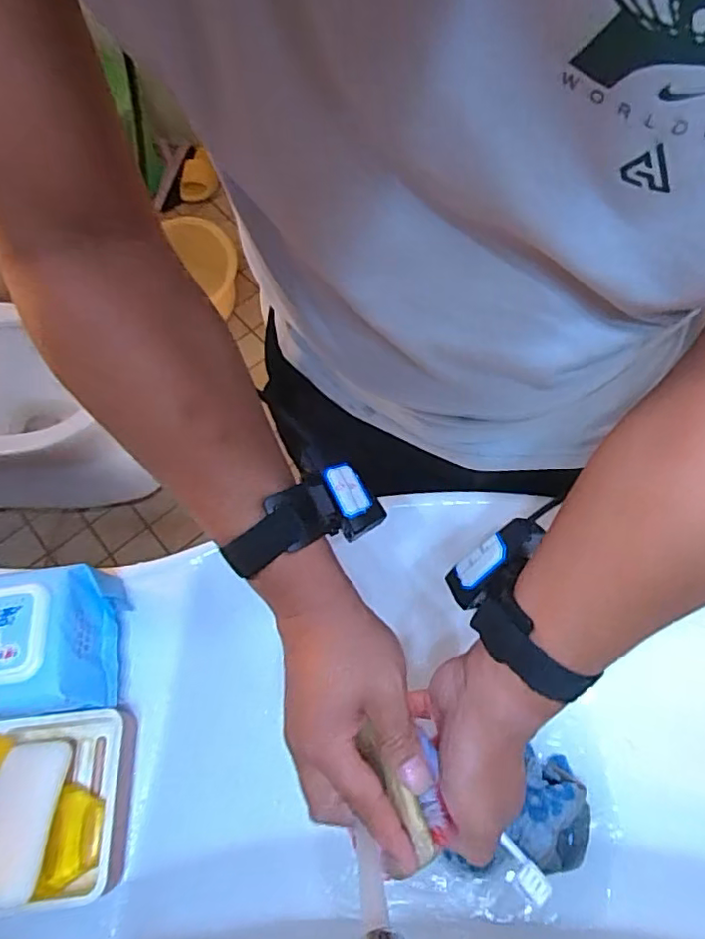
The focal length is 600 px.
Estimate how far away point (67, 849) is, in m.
0.426
